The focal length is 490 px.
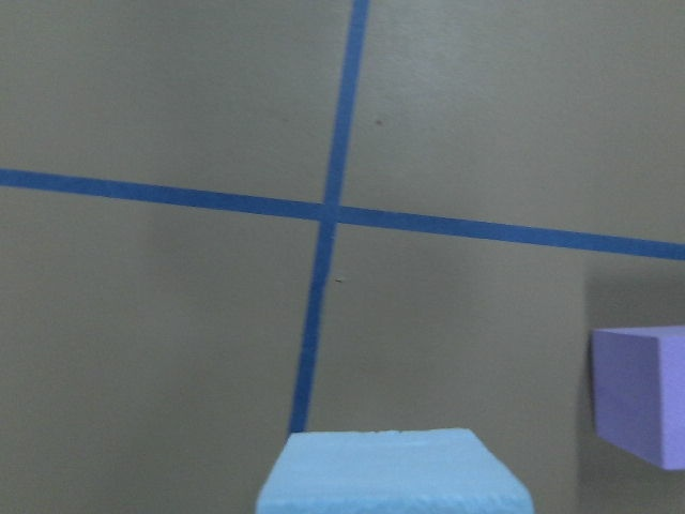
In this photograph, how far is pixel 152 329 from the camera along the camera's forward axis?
0.282 meters

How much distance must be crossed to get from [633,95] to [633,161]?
1.60 inches

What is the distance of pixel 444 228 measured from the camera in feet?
0.955

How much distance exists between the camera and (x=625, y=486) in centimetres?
28.6

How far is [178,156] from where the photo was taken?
288 mm

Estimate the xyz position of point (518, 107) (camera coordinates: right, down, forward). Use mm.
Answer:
(106, -89, 297)

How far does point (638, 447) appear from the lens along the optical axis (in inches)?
10.16

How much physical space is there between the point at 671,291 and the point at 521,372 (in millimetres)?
103

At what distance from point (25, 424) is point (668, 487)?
37.1cm

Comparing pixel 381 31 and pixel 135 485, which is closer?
pixel 135 485

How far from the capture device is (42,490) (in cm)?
27.4

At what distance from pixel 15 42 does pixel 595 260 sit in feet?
1.200

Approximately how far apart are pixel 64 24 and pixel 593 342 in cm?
36.4

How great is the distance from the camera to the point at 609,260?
0.294 meters

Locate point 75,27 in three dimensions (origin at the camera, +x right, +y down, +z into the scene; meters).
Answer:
(-0.158, -0.135, 0.290)

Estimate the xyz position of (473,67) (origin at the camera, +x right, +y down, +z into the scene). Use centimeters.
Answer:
(7.9, -11.3, 29.8)

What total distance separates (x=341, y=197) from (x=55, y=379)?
0.633 ft

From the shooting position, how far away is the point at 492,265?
0.291m

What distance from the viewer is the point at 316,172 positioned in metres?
0.291
